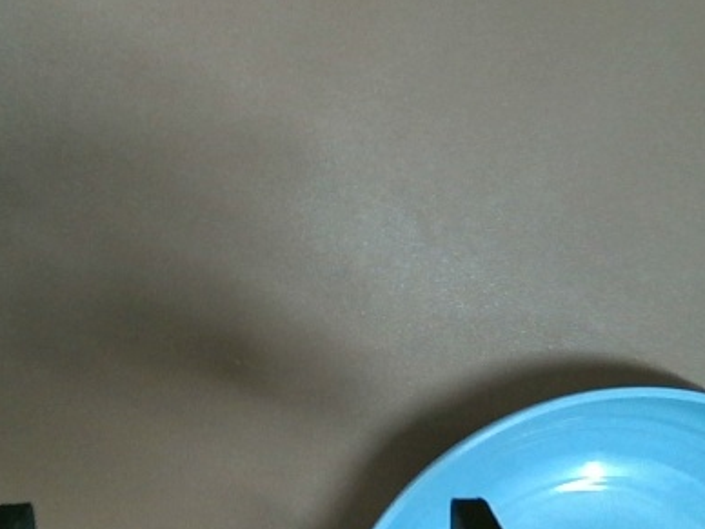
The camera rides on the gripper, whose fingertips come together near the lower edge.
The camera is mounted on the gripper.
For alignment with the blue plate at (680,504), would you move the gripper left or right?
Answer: right
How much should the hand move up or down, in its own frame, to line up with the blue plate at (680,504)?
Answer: down by 0.034 meters
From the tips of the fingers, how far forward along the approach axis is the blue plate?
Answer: 0.069 meters
